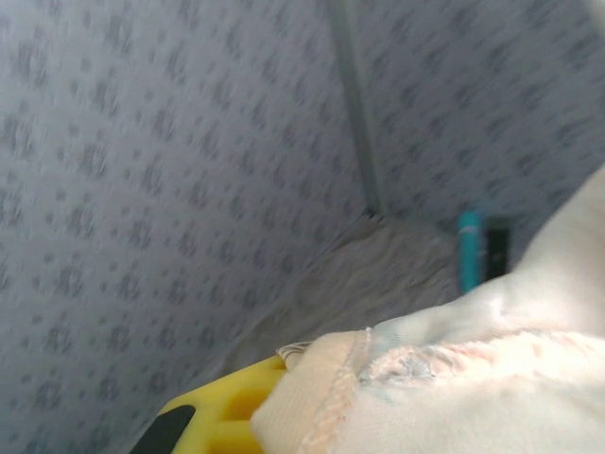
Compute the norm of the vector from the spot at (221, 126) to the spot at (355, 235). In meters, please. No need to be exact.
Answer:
0.43 m.
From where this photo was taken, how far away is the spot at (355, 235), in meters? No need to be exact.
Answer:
0.92 m.
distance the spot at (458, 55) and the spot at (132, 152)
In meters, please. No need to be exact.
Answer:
0.57 m.
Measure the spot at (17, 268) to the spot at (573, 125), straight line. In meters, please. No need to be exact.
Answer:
0.84 m.
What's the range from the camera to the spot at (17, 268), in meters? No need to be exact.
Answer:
0.47 m.
